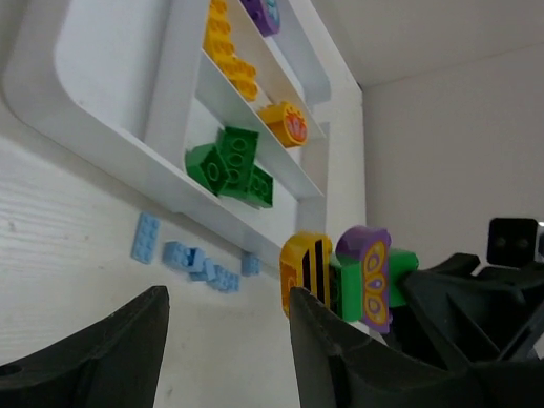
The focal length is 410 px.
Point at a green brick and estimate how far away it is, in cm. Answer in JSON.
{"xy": [344, 269], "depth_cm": 22.5}
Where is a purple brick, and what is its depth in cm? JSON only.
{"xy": [365, 244], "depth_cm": 23.5}
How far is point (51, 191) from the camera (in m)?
0.22
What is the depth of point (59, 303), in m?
0.22
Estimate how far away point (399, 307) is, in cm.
28.0
